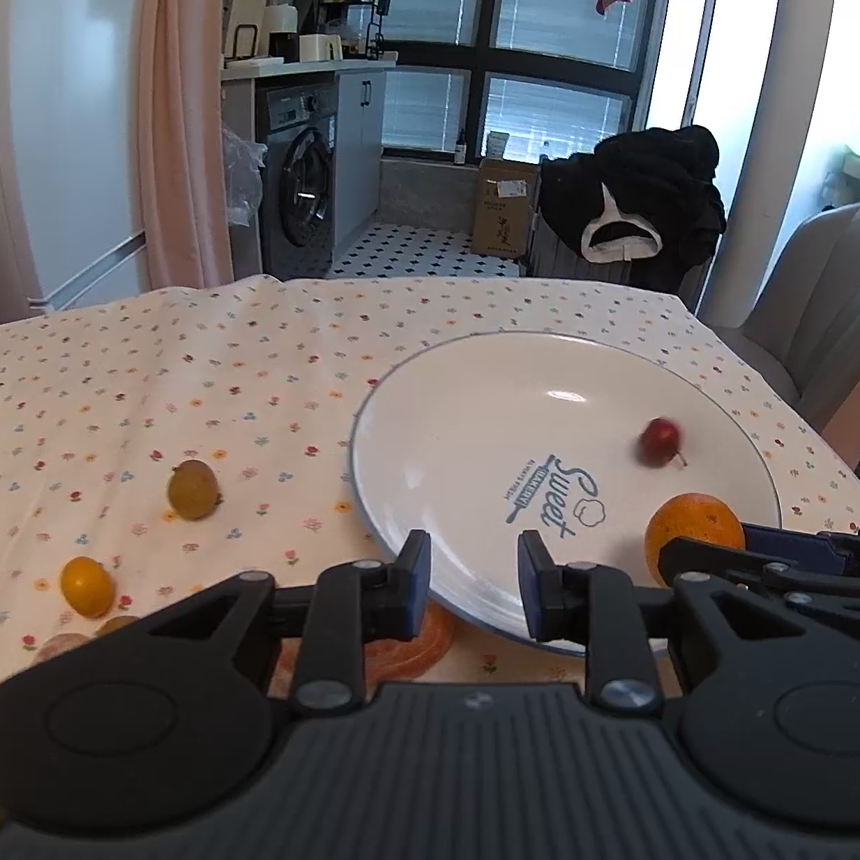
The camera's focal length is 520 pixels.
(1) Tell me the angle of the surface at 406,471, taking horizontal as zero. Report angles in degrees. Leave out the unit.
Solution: 39
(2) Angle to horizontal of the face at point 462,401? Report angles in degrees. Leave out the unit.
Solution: 36
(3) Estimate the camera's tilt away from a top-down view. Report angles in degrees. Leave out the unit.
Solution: 49
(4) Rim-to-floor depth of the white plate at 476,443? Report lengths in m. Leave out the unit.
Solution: 0.033
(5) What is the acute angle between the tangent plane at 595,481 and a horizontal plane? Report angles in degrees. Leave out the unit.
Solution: 2
